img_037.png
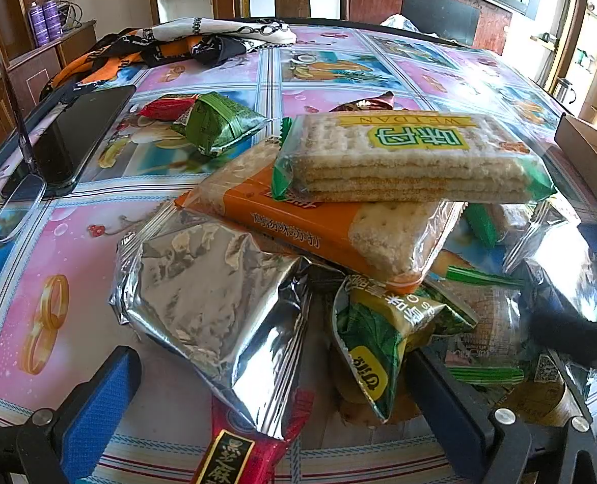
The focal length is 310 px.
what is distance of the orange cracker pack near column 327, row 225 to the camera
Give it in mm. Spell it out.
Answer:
one hundred seven millimetres
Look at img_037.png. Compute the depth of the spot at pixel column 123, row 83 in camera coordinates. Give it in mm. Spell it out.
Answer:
two hundred eighty-six millimetres
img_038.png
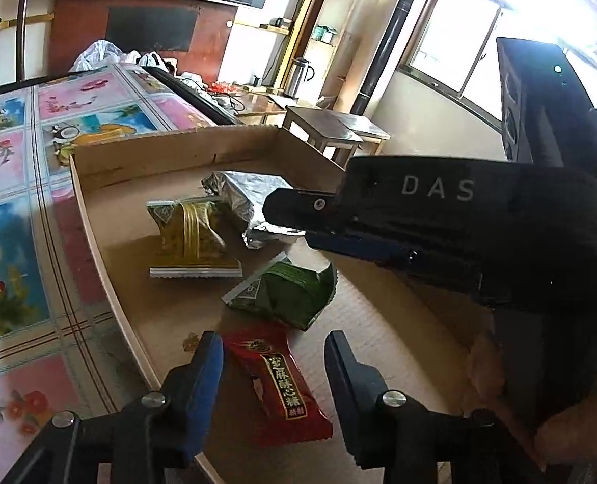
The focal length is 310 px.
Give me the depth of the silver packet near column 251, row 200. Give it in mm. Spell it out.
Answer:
two hundred three millimetres
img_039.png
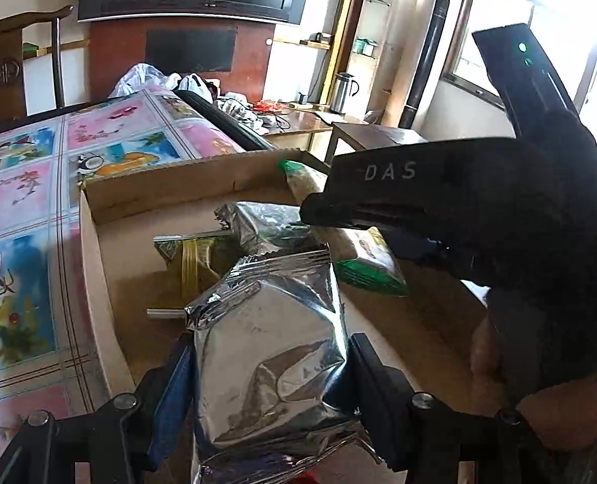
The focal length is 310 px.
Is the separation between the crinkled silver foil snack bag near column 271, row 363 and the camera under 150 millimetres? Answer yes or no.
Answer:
yes
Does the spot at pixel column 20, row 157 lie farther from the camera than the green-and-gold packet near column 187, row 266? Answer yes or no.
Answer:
yes
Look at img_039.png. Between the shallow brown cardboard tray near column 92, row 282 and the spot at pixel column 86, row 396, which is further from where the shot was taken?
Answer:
the shallow brown cardboard tray near column 92, row 282
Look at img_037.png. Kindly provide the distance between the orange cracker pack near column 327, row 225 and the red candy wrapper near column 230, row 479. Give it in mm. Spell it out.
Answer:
eighty-seven millimetres
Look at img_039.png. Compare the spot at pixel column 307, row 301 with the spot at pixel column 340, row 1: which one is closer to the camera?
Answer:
the spot at pixel column 307, row 301
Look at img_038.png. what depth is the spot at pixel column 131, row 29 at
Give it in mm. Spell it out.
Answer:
one thousand one hundred twenty-three millimetres
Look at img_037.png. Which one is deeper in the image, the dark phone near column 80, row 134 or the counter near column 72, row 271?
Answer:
the dark phone
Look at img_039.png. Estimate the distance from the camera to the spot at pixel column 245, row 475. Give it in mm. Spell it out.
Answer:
seventy-eight millimetres
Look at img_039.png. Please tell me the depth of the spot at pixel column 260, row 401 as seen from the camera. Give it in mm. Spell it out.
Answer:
eighty-eight millimetres
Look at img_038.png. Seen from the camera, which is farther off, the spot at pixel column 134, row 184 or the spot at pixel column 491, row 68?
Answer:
the spot at pixel column 491, row 68
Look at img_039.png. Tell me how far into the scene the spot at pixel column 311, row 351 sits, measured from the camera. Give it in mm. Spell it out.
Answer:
one hundred one millimetres
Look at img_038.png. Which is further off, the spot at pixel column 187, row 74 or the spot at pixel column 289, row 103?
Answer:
the spot at pixel column 289, row 103
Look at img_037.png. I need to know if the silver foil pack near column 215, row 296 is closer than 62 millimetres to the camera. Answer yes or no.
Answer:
no
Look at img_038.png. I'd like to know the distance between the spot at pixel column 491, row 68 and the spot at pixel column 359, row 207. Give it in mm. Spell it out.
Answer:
three thousand fifty-five millimetres
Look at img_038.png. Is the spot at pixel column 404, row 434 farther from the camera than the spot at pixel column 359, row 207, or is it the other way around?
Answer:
the spot at pixel column 359, row 207
